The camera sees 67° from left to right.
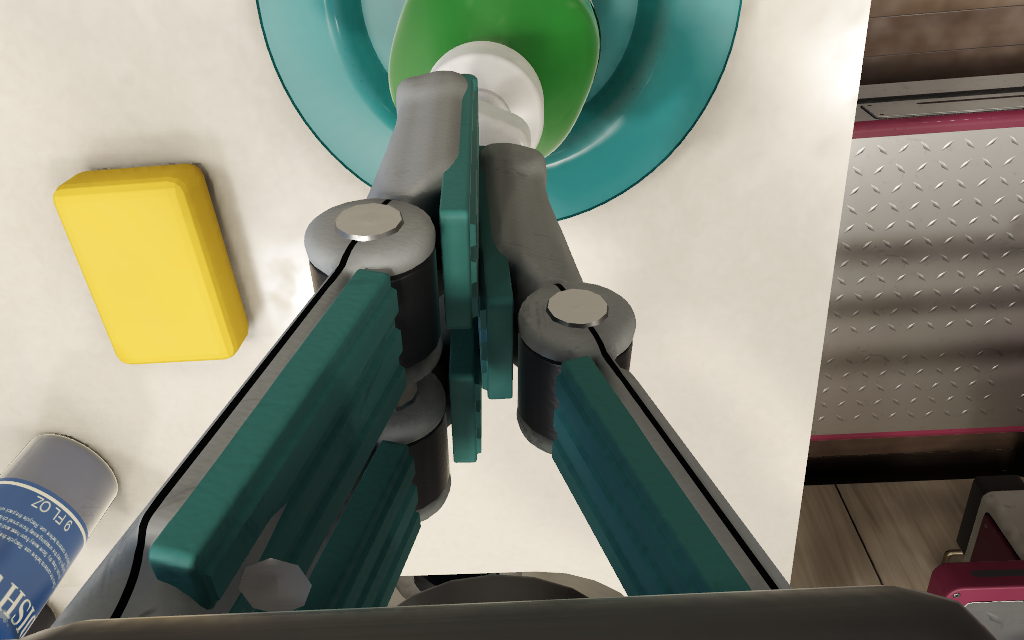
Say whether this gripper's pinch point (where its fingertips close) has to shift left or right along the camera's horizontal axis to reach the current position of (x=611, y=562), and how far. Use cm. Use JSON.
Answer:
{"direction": "right", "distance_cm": 1.7}

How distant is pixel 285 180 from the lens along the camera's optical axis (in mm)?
365

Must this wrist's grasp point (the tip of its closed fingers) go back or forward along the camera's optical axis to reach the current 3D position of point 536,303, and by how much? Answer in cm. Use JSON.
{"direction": "back", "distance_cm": 3.3}

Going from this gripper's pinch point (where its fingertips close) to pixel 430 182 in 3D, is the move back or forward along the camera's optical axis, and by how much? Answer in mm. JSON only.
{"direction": "back", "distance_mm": 33}

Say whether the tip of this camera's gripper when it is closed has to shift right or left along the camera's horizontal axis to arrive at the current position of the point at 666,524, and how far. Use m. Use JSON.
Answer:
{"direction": "right", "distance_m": 0.020}

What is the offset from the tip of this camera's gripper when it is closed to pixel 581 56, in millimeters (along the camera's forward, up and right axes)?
(92, 61, 26)

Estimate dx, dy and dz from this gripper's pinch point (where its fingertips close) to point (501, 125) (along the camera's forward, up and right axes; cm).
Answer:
(2.4, 2.4, 0.4)

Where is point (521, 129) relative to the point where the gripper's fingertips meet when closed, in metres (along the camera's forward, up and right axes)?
(0.026, 0.024, 0.008)

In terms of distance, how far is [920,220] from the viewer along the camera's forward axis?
108.2 cm

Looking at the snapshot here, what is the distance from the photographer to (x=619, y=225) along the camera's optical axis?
0.371m

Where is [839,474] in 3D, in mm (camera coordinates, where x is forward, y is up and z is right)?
(1630, -324, 686)

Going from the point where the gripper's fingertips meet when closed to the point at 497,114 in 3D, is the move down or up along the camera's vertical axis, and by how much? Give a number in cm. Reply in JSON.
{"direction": "up", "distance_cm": 2.7}

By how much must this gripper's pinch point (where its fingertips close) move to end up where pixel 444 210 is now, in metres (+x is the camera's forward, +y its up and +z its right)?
(-0.039, -0.002, -0.002)

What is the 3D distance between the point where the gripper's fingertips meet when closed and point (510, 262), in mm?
25

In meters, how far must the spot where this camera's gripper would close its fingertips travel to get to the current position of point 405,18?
0.120

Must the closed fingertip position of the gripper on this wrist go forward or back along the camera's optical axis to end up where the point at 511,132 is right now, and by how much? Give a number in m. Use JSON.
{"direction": "forward", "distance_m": 0.025}

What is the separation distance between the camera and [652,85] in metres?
0.321
